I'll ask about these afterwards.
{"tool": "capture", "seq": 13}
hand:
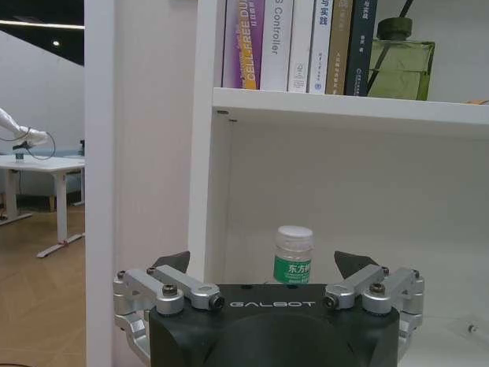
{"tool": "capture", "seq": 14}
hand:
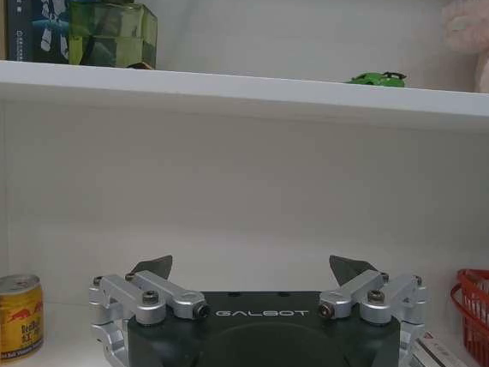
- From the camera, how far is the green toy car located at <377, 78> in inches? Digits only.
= 13.1
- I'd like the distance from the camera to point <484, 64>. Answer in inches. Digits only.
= 16.3
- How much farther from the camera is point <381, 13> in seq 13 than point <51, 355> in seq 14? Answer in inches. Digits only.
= 2.8
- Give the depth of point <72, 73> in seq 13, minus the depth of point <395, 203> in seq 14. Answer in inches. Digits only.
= 151.9
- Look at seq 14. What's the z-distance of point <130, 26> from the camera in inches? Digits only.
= 14.8
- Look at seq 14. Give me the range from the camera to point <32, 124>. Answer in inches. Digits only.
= 20.2
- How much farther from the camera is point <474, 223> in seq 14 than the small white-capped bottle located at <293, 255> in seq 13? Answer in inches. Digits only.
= 8.4
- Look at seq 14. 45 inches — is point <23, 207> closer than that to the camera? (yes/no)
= yes
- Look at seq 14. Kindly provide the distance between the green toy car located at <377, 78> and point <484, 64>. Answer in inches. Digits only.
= 7.2
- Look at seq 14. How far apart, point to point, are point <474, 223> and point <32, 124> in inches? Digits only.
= 27.9
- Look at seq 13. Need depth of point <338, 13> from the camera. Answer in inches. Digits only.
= 12.9
